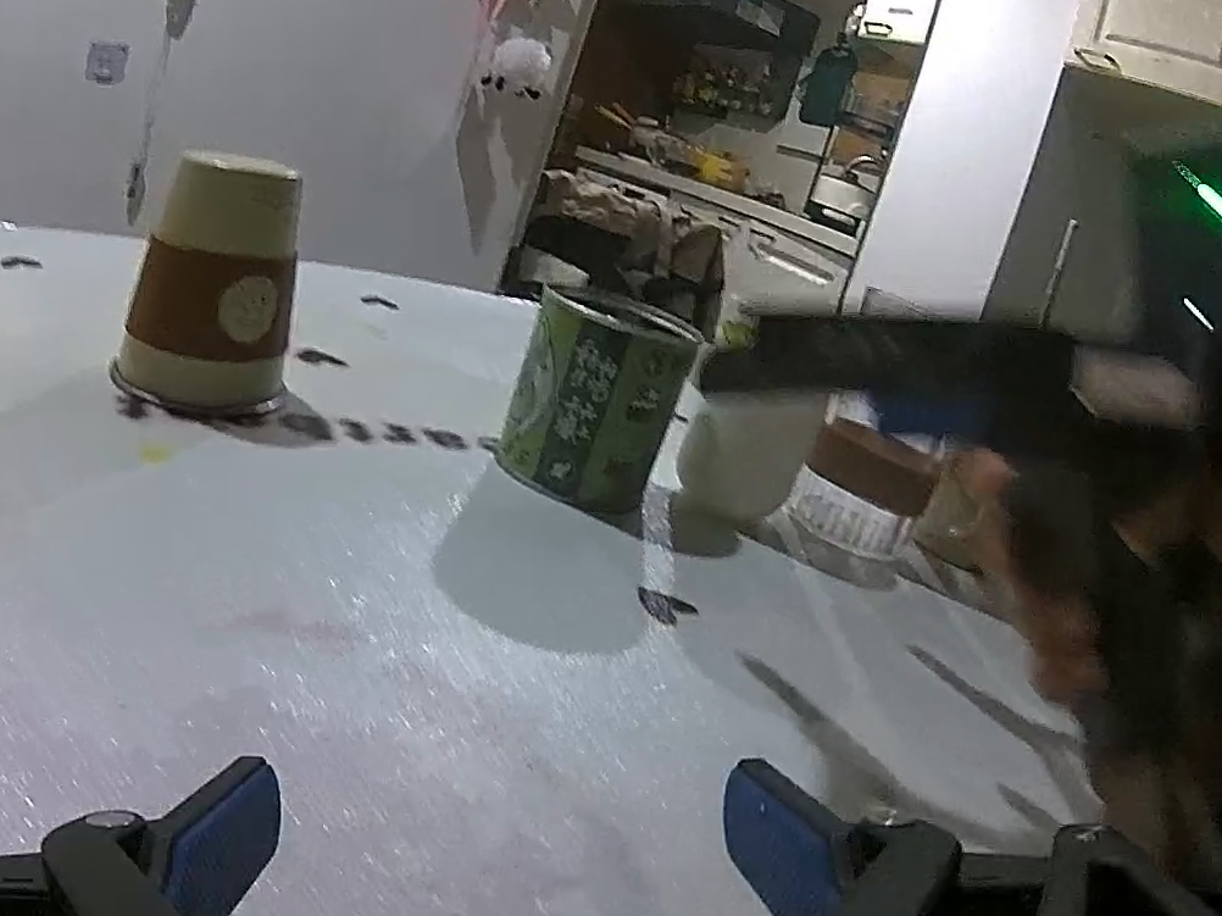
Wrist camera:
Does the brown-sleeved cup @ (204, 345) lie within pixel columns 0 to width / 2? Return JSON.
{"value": "yes"}
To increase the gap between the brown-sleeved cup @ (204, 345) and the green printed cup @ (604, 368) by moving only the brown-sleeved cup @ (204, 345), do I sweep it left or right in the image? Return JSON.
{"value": "left"}
